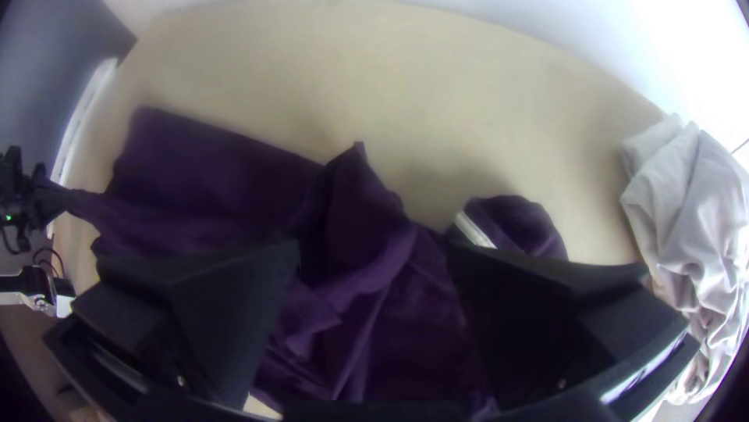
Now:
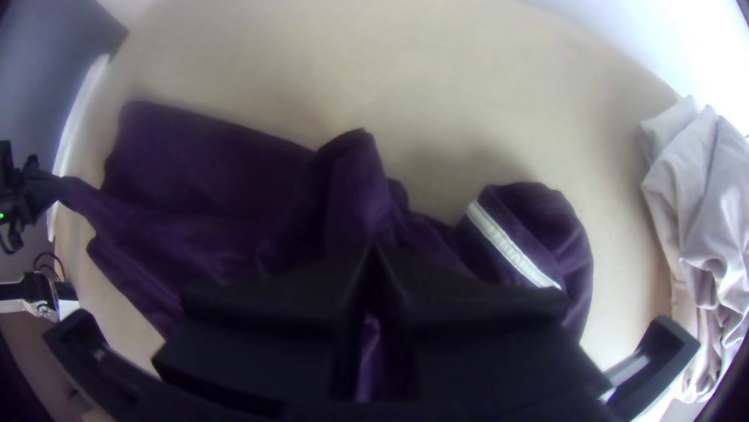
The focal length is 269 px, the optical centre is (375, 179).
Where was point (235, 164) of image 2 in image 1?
[247, 173]
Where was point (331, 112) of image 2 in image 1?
[337, 129]
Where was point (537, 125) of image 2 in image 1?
[520, 144]
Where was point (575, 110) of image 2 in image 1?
[557, 130]
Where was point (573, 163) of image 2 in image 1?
[552, 179]
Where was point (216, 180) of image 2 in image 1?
[229, 187]
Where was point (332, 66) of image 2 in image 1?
[337, 87]
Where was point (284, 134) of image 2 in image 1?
[293, 147]
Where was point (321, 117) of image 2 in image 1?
[328, 134]
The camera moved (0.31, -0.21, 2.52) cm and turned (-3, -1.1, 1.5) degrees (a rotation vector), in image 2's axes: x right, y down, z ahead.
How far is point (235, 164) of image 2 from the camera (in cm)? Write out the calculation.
Same point in image 1: (247, 173)
Lens distortion: too large to triangulate
Estimated depth ≈ 19.4 cm
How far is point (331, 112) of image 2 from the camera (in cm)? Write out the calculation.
Same point in image 1: (337, 129)
Lens distortion: small
With the camera's turn undone = (337, 129) rotated by (3, 1.1, -1.5) degrees = (340, 115)
Disparity in x = 340 − 331 = 9 px, too small to triangulate
Estimated depth ≈ 20.5 cm
